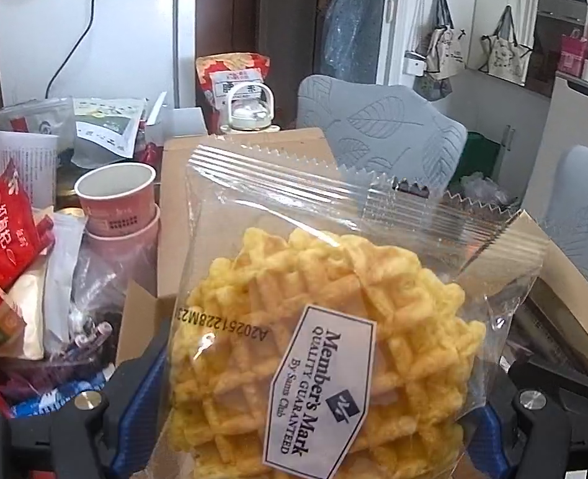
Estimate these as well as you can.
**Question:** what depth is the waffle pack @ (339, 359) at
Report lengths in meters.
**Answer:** 0.082 m

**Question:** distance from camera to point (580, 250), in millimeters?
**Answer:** 531 mm

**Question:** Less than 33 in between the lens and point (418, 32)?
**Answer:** no

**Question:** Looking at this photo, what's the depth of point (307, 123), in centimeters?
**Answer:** 82.6 cm

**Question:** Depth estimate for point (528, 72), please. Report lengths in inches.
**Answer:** 81.8 in

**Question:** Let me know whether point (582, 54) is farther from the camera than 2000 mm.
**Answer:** no

